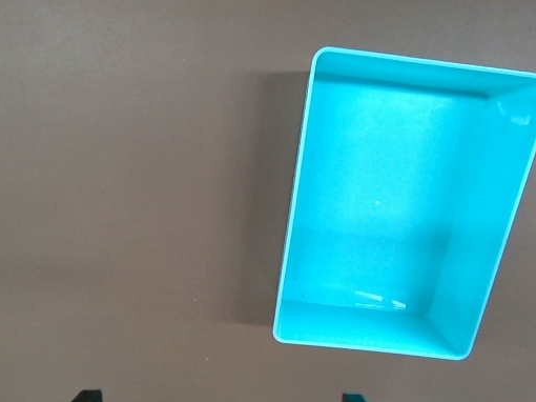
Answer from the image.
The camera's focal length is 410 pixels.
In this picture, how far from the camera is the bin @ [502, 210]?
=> 43.2 cm
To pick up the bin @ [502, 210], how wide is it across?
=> 24.9 cm
